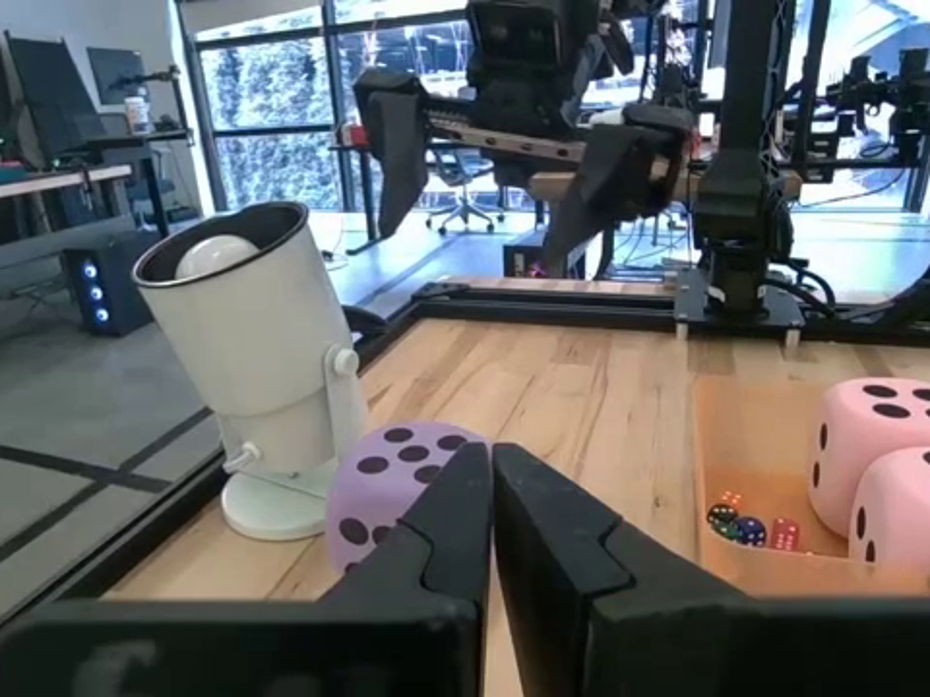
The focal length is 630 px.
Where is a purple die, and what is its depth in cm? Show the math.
Pixel: (398, 457)
Endpoints: (327, 533), (439, 423)
Size in pixels = sqrt((439 - 327)**2 + (533 - 423)**2) = 157 px
Physical size ~ 8.7 cm
Depth = focal length * physical size / size in pixels = 630 * 8.7 / 157 = 34.9 cm
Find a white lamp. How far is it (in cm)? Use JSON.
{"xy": [233, 281], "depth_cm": 33.0}
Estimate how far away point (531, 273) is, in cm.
258.7
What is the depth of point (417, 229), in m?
4.998
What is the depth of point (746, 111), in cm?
59.0
